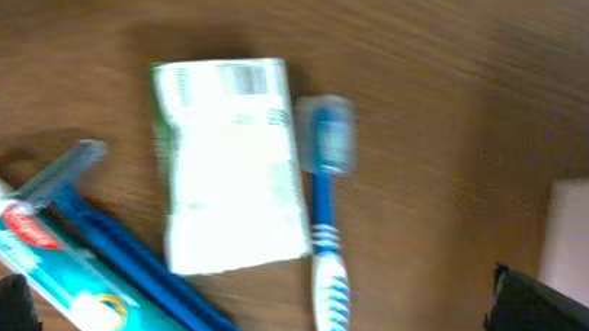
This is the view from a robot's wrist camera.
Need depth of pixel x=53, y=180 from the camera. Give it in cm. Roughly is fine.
19 cm
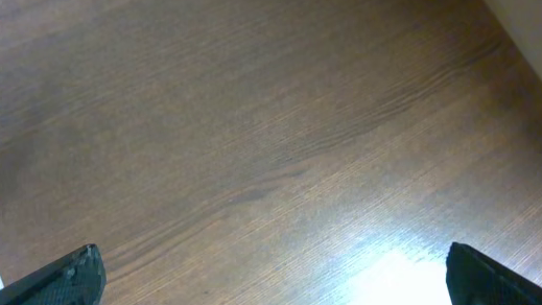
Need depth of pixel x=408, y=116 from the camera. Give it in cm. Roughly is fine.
43 cm
